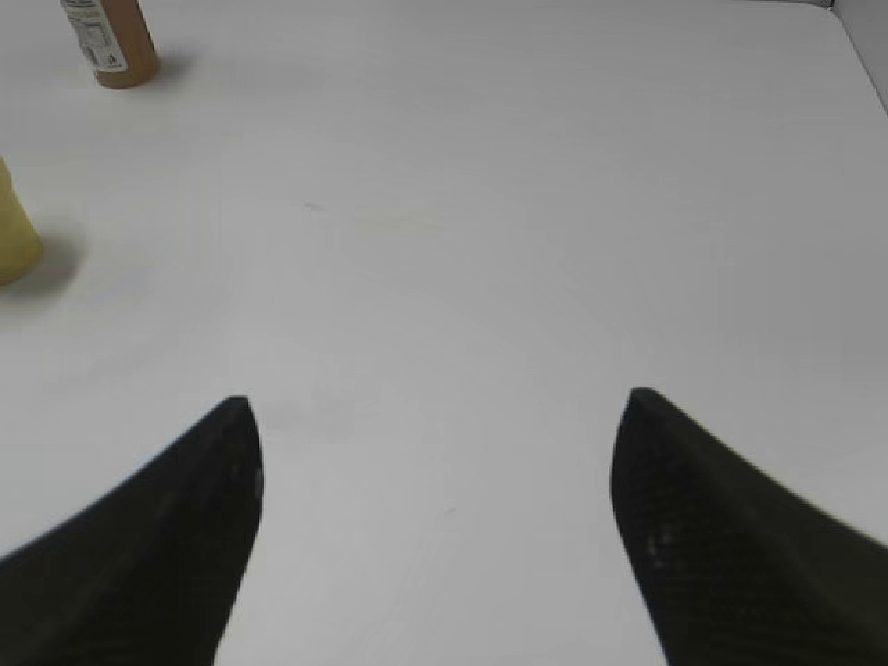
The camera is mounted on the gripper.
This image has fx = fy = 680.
| the paper cup left-right relation to gripper | left |
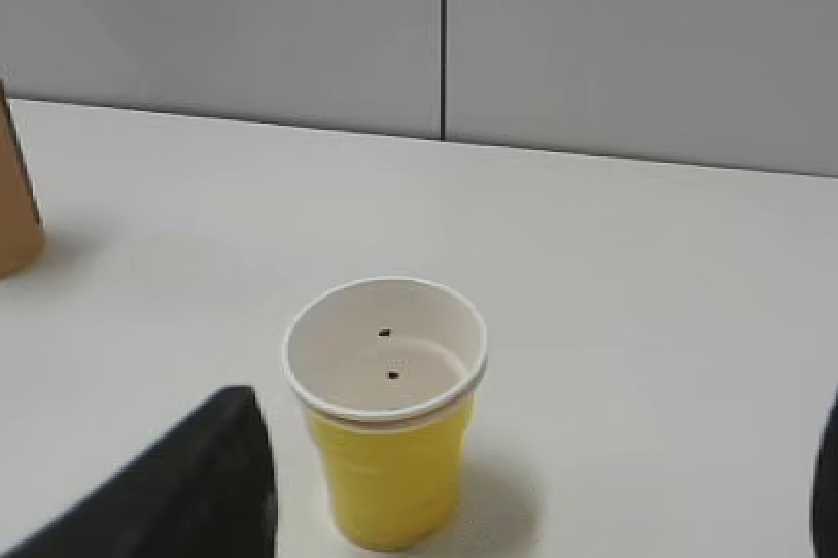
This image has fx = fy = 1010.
| the paper cup left-right relation to gripper | left |
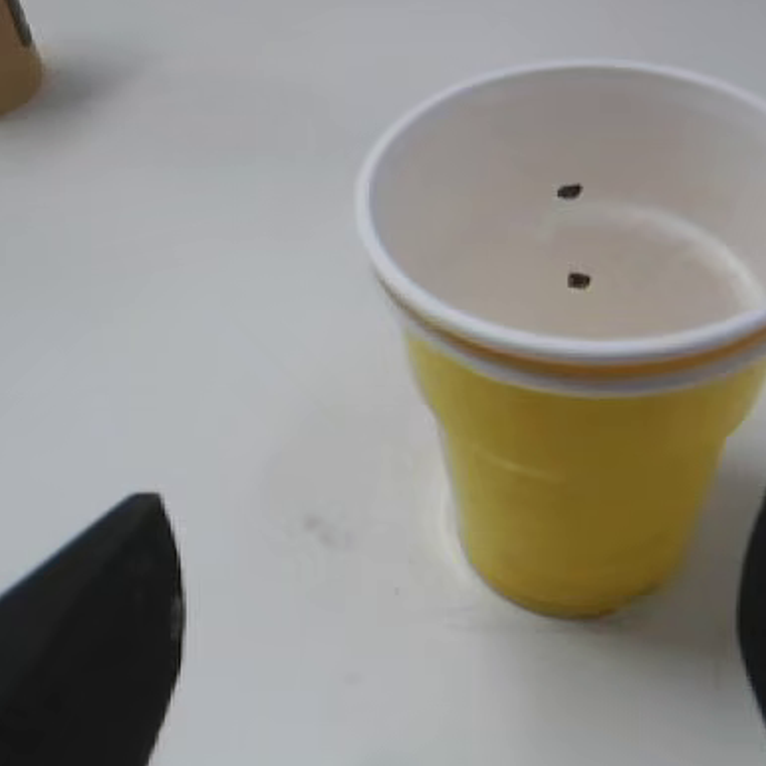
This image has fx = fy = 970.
| the paper cup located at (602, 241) left-right relation to gripper | right |
